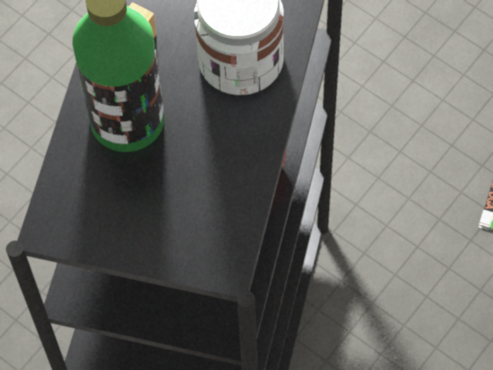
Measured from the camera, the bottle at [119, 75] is 1.24 m away.
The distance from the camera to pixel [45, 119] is 2.09 m.
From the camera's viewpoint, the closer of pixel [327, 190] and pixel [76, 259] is pixel [76, 259].
